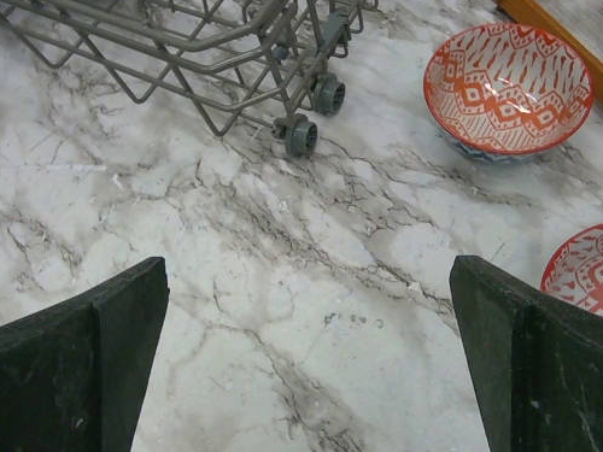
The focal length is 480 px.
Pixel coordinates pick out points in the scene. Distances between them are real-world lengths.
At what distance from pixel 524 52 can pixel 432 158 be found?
109mm

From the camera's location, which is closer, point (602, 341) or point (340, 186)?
point (602, 341)

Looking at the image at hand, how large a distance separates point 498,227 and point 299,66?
187 millimetres

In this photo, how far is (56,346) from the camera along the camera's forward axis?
0.091 meters

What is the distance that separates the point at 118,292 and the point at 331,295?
0.247 meters

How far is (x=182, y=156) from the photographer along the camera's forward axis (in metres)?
0.428

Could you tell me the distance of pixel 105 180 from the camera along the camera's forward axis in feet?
1.423

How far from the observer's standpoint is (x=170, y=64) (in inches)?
11.96

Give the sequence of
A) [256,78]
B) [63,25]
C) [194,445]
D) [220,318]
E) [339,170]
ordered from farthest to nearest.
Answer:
[63,25] > [256,78] > [339,170] > [220,318] > [194,445]

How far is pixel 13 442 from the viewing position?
0.260ft

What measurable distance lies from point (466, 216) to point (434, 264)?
0.151 feet

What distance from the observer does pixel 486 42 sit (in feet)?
1.179

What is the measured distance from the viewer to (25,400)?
8.2 cm

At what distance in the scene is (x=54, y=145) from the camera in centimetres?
46.1

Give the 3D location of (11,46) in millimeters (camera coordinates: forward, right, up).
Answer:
(531, -320, 199)

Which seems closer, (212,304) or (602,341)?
(602,341)

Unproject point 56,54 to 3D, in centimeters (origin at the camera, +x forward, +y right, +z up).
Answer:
(51.2, -26.2, 18.3)

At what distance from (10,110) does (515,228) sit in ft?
1.617

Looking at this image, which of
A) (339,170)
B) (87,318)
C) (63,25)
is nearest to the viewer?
(87,318)

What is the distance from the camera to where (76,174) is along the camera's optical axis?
44.2cm

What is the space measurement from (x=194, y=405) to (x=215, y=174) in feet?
0.608

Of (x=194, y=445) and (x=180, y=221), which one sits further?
(x=180, y=221)

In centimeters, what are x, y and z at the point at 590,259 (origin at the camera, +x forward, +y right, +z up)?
(29.7, 18.8, -2.2)
